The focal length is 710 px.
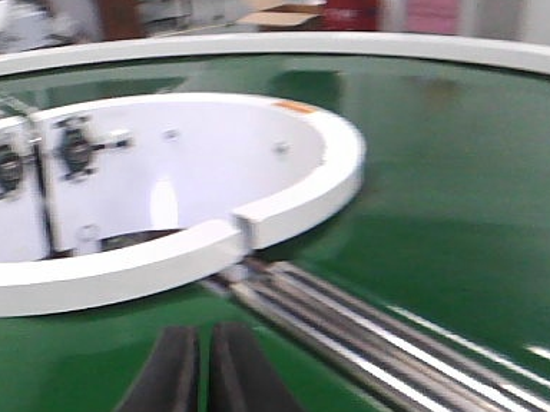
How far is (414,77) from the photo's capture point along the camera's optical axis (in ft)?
4.355

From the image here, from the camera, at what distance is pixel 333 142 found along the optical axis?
87.8 centimetres

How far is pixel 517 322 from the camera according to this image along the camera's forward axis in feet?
1.922

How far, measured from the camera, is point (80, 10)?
210.3cm

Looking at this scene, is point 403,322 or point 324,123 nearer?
point 403,322

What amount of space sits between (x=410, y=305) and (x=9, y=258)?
2.268 feet

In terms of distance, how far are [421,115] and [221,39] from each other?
67.4cm

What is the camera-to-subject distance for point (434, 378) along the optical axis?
518 millimetres

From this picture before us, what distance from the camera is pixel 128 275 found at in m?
0.603

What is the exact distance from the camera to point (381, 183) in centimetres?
86.4

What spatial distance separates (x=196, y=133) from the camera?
1.118 m

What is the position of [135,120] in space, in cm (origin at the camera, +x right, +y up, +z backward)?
(-22.2, 13.7, -111.8)

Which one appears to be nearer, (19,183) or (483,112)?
(19,183)

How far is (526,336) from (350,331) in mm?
130

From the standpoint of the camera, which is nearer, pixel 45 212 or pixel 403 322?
pixel 403 322

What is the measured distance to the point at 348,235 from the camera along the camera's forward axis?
73.6 centimetres

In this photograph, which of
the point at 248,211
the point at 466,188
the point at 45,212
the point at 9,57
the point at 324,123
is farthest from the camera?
the point at 9,57

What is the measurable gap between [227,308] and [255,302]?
1.04 inches

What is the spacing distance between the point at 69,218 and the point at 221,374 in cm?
106.9

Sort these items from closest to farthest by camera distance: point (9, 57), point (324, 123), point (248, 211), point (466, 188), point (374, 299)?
1. point (374, 299)
2. point (248, 211)
3. point (466, 188)
4. point (324, 123)
5. point (9, 57)

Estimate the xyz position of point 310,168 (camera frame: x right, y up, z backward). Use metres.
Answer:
(0.046, 0.050, -0.949)

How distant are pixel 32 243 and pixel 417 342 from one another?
0.723 metres

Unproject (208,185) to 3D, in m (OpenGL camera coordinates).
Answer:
(-0.106, 0.034, -1.135)
